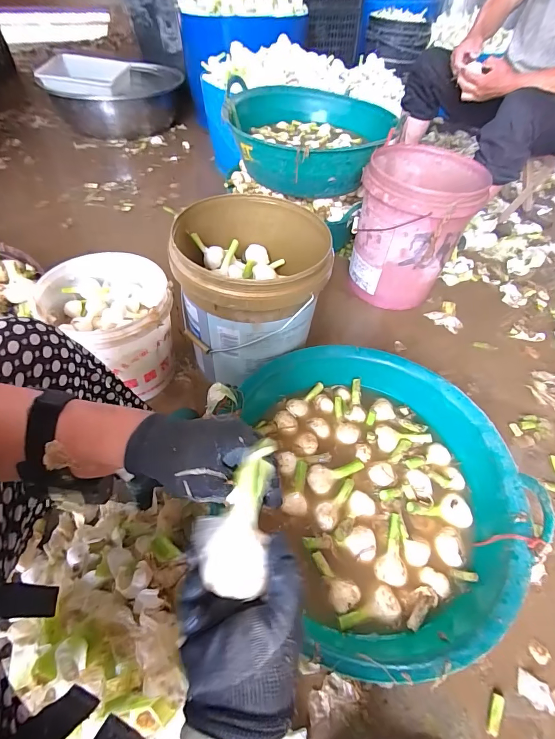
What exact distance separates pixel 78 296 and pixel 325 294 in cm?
67.7

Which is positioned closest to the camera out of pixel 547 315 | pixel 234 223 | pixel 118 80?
pixel 234 223

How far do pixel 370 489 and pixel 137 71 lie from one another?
2058mm

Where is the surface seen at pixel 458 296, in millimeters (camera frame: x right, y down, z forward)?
(574, -232, 1154)

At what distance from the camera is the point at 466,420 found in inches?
27.57

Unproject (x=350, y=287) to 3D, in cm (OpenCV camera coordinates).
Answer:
(22.6, -25.5, 113.2)

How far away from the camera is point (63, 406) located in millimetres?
293

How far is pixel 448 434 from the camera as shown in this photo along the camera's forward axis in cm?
73.3

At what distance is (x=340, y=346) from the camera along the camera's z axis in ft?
2.584

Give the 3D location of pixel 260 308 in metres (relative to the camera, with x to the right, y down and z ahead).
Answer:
(-0.029, -0.105, 0.627)

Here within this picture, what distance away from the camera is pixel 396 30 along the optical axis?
62.70 inches

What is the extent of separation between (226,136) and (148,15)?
0.798 meters

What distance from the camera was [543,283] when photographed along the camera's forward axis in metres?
1.205

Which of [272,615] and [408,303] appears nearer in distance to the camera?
[272,615]

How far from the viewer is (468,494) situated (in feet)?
2.224

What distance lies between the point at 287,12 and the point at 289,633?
1.882m

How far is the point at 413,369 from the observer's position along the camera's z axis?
0.753 m

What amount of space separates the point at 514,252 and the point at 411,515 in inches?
42.88

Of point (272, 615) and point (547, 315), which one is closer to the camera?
point (272, 615)

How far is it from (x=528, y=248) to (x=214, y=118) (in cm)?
121.0

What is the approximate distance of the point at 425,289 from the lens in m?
1.063

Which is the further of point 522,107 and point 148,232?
point 148,232

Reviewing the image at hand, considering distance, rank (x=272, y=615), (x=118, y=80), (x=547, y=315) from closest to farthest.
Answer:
(x=272, y=615)
(x=547, y=315)
(x=118, y=80)
